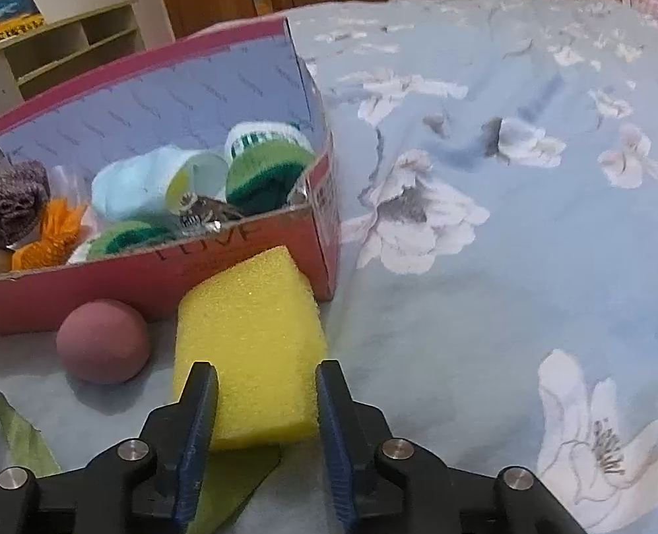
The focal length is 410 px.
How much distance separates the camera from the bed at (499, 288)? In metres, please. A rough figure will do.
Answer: 0.15
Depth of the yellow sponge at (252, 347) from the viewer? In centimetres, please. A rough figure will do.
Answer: 13
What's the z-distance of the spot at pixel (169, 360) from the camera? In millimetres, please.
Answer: 167
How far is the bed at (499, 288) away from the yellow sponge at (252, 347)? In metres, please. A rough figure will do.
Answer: 0.10
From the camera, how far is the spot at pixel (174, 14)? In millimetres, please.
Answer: 2799
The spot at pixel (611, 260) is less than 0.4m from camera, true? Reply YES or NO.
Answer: YES
